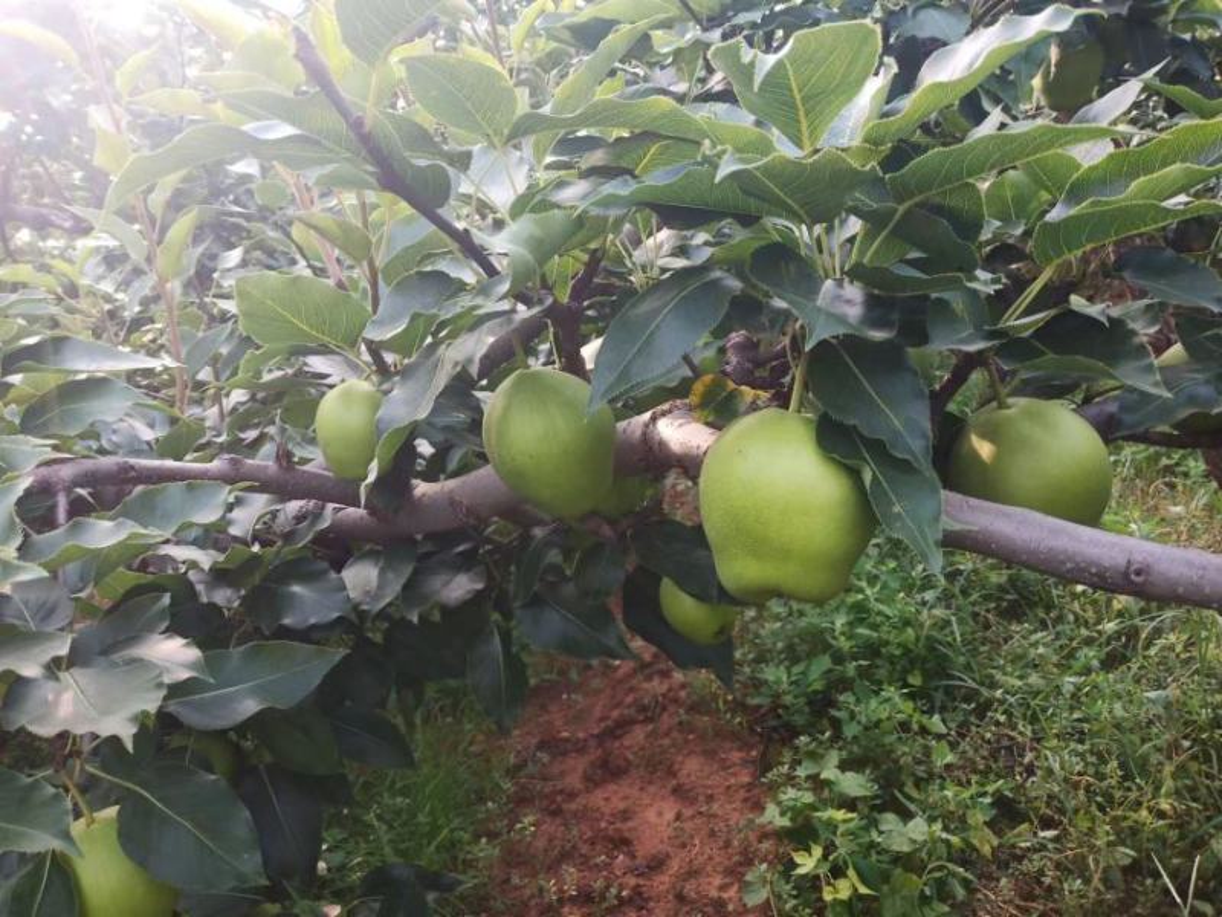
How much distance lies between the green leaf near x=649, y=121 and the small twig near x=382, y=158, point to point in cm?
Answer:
12.3 centimetres.
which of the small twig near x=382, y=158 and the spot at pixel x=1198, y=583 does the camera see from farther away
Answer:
The small twig near x=382, y=158.
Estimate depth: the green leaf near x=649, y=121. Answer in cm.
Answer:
59.2 centimetres.
